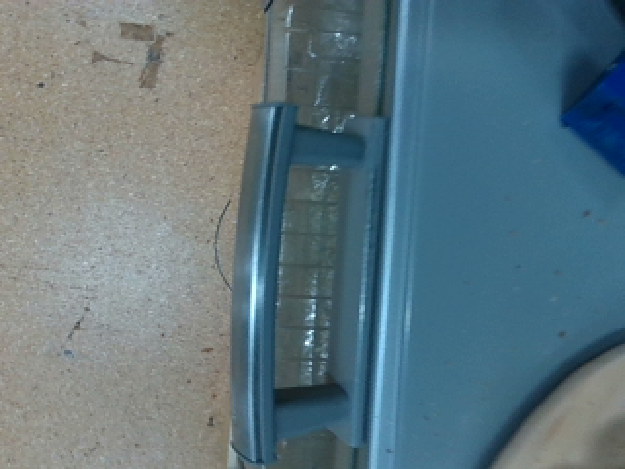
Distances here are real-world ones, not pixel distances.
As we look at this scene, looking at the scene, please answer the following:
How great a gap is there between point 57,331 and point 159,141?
15.9cm

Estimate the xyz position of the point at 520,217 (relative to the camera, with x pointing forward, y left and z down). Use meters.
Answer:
(0.237, -0.078, -0.006)

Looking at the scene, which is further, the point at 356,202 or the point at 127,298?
the point at 127,298

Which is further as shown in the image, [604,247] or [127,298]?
[127,298]

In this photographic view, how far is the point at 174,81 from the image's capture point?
0.442m

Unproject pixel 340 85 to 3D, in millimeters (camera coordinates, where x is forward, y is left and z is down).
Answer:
(391, -12, -96)

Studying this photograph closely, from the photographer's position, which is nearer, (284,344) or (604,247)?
(604,247)

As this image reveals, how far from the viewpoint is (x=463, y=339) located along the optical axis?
0.776 ft

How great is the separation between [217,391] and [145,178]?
17.5 cm

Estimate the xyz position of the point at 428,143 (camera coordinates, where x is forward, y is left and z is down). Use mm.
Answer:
(228, -41, -34)

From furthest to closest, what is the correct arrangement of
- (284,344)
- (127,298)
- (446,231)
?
(127,298) → (284,344) → (446,231)

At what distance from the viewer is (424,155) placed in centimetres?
22.8

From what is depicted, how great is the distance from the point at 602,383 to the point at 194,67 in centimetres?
34.4

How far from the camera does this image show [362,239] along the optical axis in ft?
0.776

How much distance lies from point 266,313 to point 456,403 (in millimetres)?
86

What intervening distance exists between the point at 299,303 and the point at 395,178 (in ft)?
0.602

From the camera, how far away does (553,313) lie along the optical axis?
24.2 cm

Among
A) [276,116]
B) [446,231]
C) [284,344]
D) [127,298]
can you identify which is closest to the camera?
[276,116]

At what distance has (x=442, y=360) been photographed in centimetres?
23.6

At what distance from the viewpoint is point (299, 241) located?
0.389 meters

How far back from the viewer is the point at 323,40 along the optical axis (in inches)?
14.73

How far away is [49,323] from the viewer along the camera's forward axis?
0.444 metres

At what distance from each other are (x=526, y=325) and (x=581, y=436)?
4.6cm
